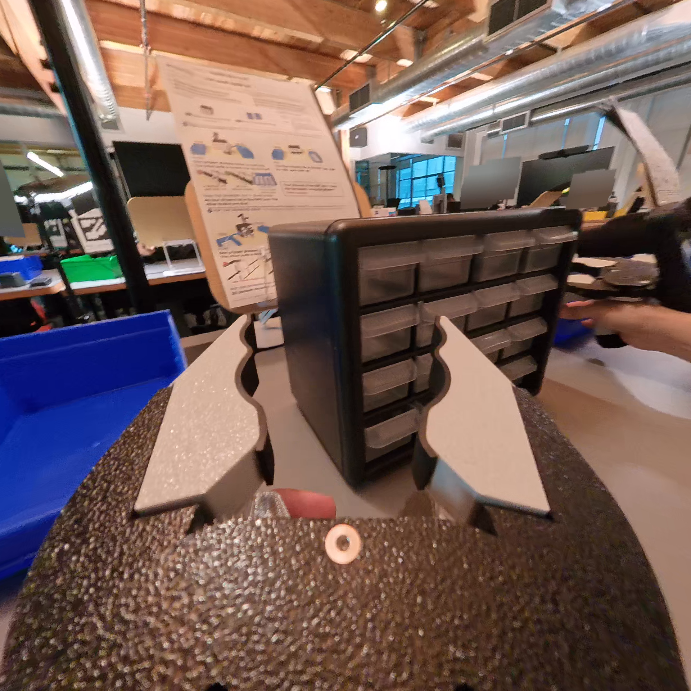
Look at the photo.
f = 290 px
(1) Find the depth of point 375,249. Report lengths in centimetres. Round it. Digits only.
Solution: 19
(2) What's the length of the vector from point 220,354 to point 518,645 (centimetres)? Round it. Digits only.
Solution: 10
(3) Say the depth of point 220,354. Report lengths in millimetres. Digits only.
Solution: 103
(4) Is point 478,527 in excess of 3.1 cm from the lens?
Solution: Yes.
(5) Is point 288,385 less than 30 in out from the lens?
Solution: Yes.
